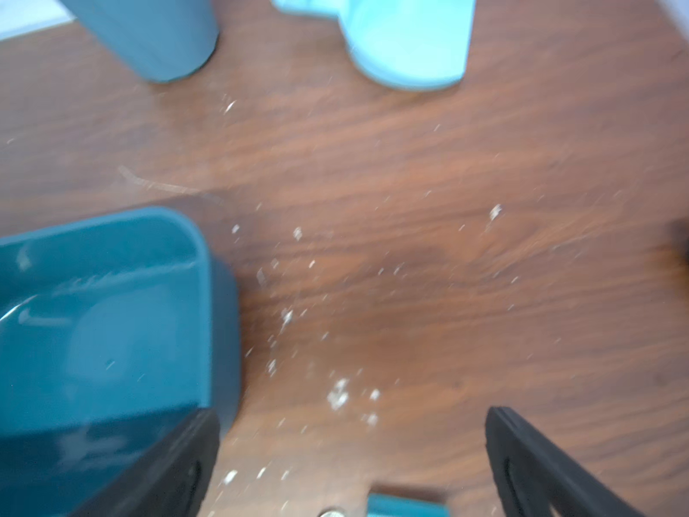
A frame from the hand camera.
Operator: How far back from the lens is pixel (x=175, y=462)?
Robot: 7.1 centimetres
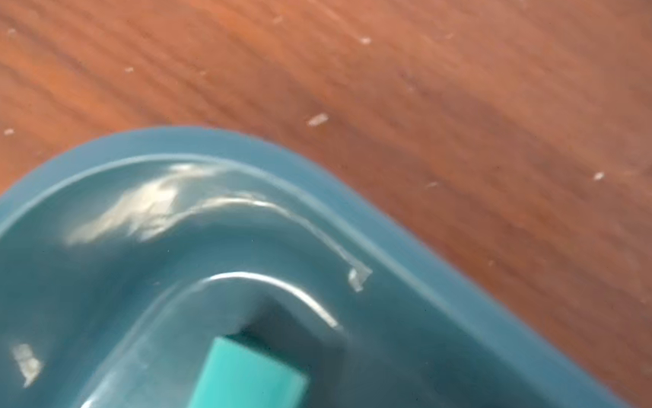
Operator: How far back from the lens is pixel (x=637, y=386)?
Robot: 14.2 centimetres
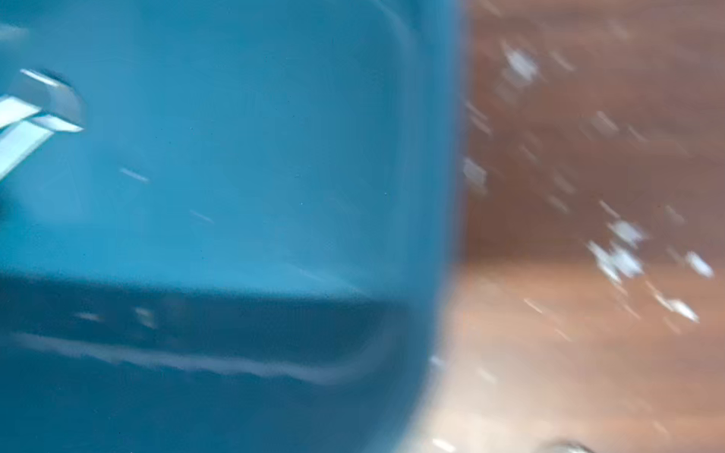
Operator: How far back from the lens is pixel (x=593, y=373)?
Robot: 17.7 centimetres
